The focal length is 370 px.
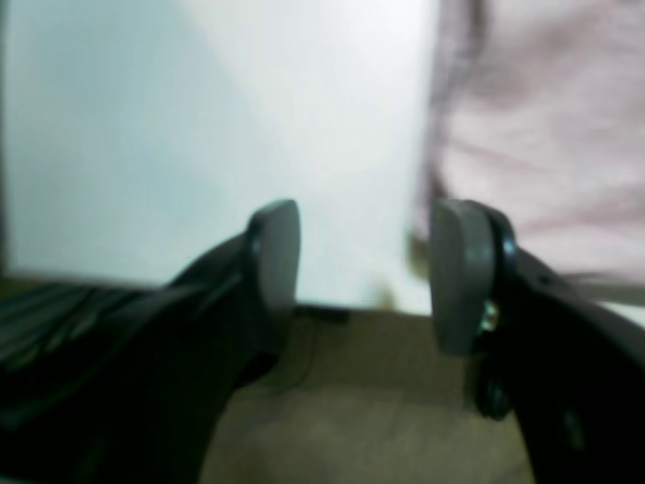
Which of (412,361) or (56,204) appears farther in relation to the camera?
(412,361)

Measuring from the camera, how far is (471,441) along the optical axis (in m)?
0.971

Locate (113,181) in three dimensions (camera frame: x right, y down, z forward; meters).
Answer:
(-0.093, -0.027, 0.177)

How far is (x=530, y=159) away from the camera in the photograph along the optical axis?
155 millimetres

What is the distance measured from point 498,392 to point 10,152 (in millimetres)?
1045

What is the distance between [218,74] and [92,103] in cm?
5.7

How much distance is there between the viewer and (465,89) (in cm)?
15.3

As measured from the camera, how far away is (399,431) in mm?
985

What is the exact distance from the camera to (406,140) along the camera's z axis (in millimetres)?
158

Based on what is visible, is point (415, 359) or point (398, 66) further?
point (415, 359)

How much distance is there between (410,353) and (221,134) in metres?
0.902

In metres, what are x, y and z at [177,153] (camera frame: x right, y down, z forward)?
(-0.063, -0.039, 0.171)

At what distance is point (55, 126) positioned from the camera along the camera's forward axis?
0.575 feet

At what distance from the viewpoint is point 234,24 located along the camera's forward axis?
159 mm

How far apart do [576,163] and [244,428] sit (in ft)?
3.568

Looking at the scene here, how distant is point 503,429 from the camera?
96.1 cm
